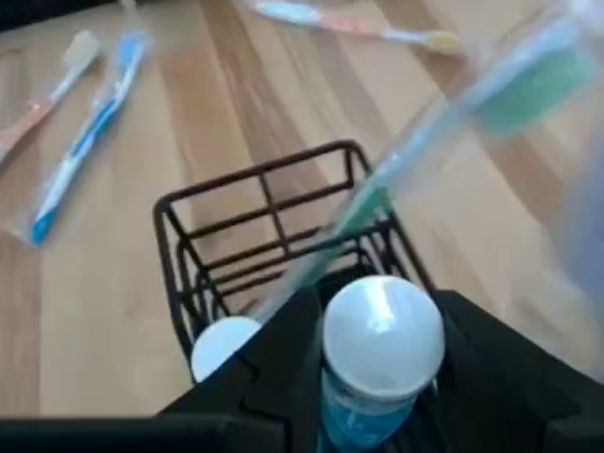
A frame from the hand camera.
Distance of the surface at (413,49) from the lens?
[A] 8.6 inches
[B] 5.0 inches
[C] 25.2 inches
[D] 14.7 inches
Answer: [D] 14.7 inches
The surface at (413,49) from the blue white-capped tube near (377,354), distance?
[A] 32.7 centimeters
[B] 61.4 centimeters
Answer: [A] 32.7 centimeters
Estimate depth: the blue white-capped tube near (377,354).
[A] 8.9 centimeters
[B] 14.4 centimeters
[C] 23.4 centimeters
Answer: [A] 8.9 centimeters
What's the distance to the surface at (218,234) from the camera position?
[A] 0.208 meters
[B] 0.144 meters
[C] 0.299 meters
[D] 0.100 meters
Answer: [C] 0.299 meters
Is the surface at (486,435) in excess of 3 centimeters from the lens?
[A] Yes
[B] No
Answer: [A] Yes
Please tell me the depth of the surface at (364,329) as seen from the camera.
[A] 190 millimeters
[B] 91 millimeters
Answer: [B] 91 millimeters
